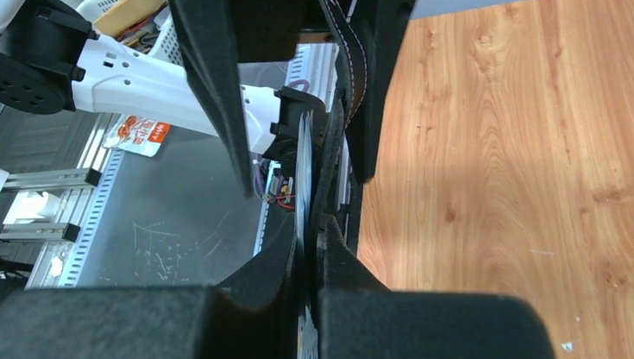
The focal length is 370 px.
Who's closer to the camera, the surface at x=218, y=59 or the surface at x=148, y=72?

the surface at x=218, y=59

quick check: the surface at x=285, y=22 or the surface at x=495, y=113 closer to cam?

the surface at x=285, y=22

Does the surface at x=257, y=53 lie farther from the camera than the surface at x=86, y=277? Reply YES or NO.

NO

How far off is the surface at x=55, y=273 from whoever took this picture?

66.6cm

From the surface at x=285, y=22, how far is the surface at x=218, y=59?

5.1cm

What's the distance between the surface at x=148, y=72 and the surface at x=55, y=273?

50.4cm

